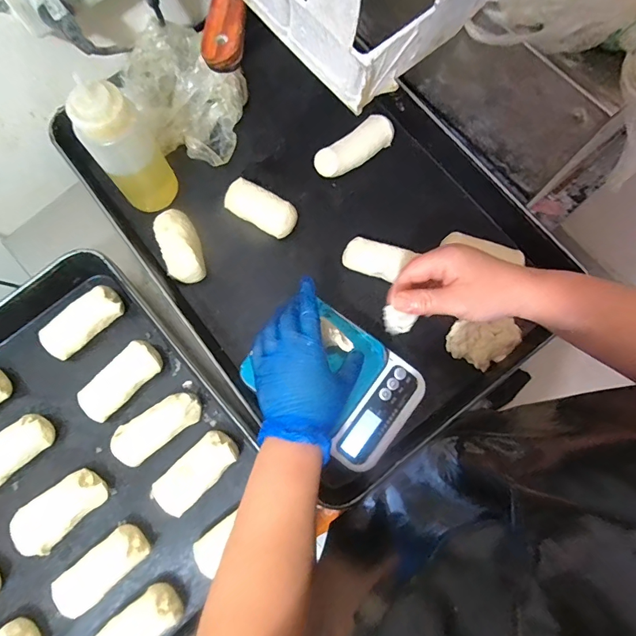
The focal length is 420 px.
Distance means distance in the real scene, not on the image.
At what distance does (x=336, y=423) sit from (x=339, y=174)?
1.086 feet

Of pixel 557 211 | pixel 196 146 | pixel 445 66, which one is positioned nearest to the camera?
pixel 445 66

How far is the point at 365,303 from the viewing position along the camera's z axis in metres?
0.513

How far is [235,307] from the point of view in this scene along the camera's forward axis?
0.524 m

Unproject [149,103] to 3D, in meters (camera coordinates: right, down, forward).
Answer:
(-0.227, -0.287, 0.561)

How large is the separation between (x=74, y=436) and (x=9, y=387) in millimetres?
89

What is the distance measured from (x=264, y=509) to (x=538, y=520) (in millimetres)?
214

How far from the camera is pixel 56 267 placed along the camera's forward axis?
465 millimetres

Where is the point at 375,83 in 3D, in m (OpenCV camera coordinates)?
(0.044, -0.176, 0.318)

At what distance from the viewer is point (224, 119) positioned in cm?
56.3

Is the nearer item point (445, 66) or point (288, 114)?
point (445, 66)

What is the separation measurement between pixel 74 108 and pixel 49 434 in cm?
33.6

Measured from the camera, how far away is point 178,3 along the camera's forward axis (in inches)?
21.50

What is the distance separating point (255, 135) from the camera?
1.889ft

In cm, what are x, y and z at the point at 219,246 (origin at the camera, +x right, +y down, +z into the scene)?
(-12.9, -9.3, 54.3)

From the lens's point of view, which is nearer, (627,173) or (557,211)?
(627,173)

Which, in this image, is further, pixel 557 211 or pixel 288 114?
pixel 557 211

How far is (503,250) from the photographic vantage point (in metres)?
0.511

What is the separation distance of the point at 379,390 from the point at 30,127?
552mm

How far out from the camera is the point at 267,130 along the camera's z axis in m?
0.576

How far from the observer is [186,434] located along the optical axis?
18.05 inches

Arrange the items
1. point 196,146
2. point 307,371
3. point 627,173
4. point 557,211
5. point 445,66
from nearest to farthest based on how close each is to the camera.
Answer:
1. point 307,371
2. point 627,173
3. point 445,66
4. point 196,146
5. point 557,211

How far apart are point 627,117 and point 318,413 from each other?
388 mm
